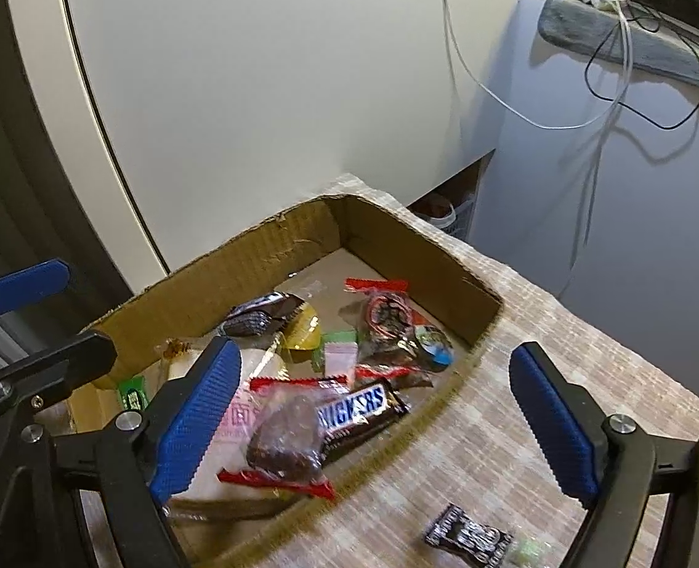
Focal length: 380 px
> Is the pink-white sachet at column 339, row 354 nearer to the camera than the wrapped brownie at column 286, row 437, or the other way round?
The wrapped brownie.
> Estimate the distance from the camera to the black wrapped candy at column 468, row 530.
0.18m.
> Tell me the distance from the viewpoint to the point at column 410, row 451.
0.23m.
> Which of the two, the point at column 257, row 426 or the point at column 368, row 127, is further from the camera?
The point at column 368, row 127.
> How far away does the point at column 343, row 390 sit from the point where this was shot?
0.21m.
